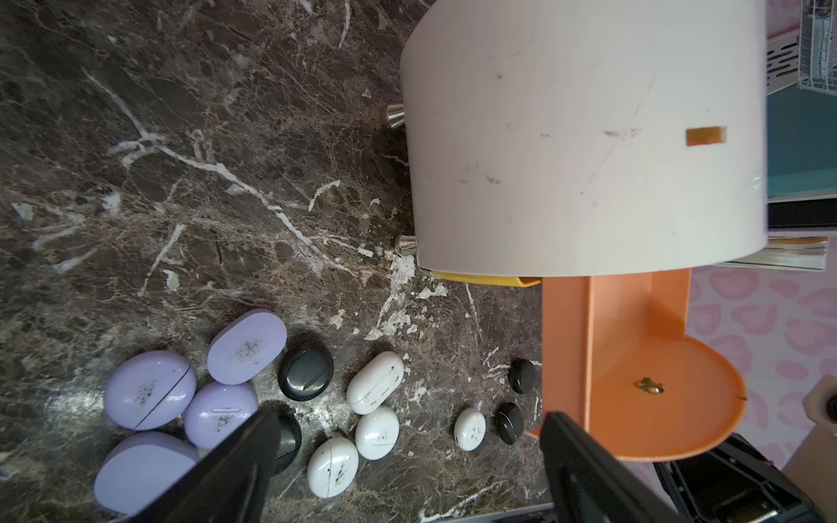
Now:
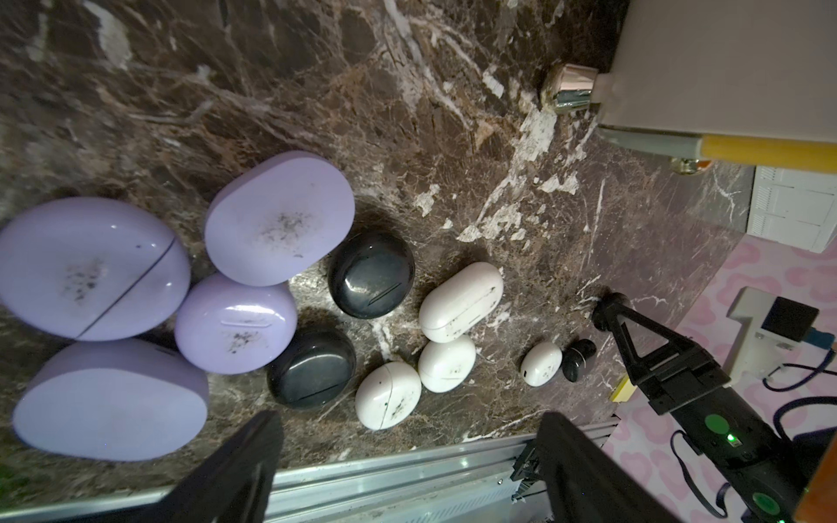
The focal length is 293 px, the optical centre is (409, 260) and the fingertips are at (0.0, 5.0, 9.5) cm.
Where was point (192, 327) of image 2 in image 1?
[195, 416]
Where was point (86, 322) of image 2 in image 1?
[142, 417]
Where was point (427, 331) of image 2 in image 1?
[352, 406]
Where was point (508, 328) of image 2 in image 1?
[429, 401]
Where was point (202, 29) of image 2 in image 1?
[210, 267]
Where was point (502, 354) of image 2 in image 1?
[432, 424]
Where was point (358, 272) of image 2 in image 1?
[294, 369]
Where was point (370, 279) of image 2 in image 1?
[302, 372]
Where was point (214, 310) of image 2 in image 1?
[208, 404]
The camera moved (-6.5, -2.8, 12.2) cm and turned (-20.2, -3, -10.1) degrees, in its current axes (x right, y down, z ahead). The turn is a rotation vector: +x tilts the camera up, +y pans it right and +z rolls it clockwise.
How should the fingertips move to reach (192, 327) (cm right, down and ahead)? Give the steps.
Match in image 1: (195, 416)
Lens distortion: small, but non-square pixels can throw off triangulation
Depth ≈ 11.9 cm
Right of the camera ≈ -8.8 cm
Down from the camera ≈ 2.5 cm
From the fingertips = (right, down, depth) − fingertips = (-8.8, 2.5, 11.9) − (0.0, 5.0, 9.5) = (-8.8, -2.5, 2.4) cm
Between the fingers? no
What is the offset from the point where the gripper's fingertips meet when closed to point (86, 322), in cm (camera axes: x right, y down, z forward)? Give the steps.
Match in image 1: (142, 417)
Lens distortion: small
Without the rotation = (142, 417) rotated by (20.2, 3, 10.1) degrees = (178, 258)
Disparity in x = 178 − 86 = 92 px
Pixels from centre = 178 − 409 = -231 px
Depth = (focal length × move right − pixels from centre × move ahead) ÷ disparity = (293 × (-6.5) − (-231) × 12.2) ÷ 92 = (-1904.5 − (-2818.2)) ÷ 92 = 913.7 ÷ 92 = 9.9 cm
Right of the camera = (x − centre x) × depth ÷ focal length = (86 − 409) × 9.9 ÷ 293 = -10.9 cm
Down from the camera = (y − centre y) × depth ÷ focal length = (322 − 260) × 9.9 ÷ 293 = 2.1 cm
From the fingertips = (right, down, depth) − fingertips = (-10.9, 2.1, 9.9) − (0.0, 5.0, 9.5) = (-10.9, -2.9, 0.4) cm
Between the fingers? no
